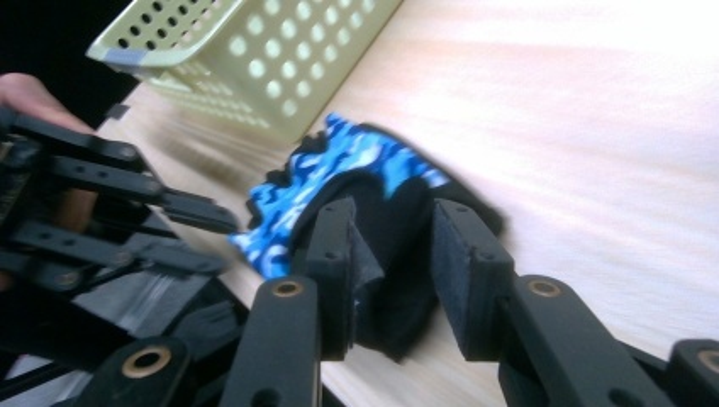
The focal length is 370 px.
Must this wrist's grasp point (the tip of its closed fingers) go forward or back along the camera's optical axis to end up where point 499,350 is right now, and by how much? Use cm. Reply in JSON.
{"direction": "back", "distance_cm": 3.9}

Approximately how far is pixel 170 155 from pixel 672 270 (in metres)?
0.341

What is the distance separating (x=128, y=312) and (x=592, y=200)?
4.986 ft

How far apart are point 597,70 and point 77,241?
0.244 m

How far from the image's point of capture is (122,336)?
1.574 ft

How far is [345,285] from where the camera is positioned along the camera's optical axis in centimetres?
7.2

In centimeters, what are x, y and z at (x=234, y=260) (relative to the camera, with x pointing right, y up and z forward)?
(-7.1, -3.3, 21.1)

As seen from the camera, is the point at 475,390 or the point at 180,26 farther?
the point at 180,26

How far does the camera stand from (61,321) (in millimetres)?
422

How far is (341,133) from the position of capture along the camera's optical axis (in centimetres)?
18.6

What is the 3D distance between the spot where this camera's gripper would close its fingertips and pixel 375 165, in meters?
0.053

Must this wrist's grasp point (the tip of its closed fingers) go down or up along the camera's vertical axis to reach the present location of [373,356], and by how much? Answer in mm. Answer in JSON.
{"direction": "down", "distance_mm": 52}

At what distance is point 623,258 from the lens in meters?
0.119

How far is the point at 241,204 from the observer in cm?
23.6

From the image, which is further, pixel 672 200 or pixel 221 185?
pixel 221 185

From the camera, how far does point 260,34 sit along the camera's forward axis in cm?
19.0

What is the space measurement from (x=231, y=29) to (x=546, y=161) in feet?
0.512

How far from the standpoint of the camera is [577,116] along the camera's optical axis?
15.2 cm

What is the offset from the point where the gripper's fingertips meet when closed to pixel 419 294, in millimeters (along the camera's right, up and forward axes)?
(11, -24, 11)

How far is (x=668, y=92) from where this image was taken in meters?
0.138

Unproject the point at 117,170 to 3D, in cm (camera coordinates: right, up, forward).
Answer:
(-12.1, 1.7, 18.4)

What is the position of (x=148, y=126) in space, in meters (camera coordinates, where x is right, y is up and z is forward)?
(-0.218, 0.080, 0.380)

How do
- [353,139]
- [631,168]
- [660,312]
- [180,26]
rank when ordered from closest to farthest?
[660,312] < [631,168] < [353,139] < [180,26]

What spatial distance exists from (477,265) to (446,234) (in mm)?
18

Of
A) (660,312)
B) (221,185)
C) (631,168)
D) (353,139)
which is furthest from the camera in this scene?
(221,185)

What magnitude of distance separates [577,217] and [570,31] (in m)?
0.101
